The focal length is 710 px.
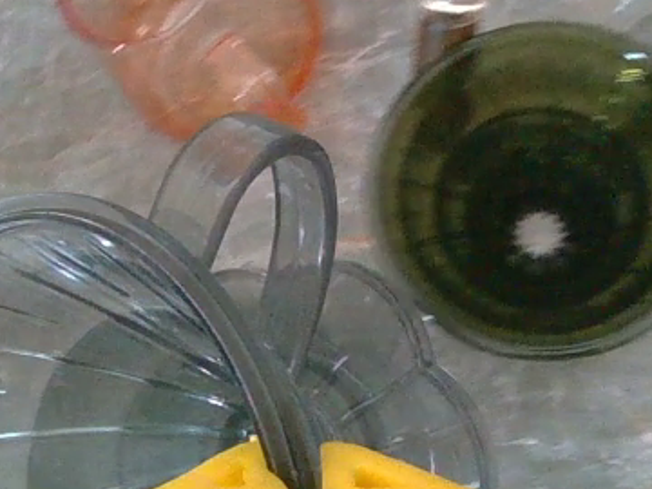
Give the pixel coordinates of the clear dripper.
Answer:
[4, 383]

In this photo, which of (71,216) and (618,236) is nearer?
(71,216)

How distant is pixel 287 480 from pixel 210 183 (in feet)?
0.142

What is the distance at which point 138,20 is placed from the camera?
369 mm

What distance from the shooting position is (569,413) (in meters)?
0.277

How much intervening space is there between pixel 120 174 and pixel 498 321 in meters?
0.216

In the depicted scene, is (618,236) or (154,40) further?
(154,40)

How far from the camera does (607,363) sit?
27.6cm

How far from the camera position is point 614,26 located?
29.7 cm

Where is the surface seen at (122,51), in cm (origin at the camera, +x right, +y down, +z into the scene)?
(-10.9, -10.3, 37.1)

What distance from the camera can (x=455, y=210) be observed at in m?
0.266

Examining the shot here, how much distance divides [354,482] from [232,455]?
0.051ft

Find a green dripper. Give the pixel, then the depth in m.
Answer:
(547, 183), 0.280 m

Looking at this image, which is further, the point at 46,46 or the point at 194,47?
the point at 46,46

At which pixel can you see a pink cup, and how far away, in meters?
(194, 11), 0.361 meters

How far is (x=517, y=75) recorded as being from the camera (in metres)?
0.235

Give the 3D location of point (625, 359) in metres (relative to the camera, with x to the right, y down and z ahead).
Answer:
(0.115, 0.044, 0.274)

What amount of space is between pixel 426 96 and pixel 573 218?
0.091m

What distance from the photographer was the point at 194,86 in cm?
35.3

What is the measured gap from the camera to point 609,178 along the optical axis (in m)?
0.253
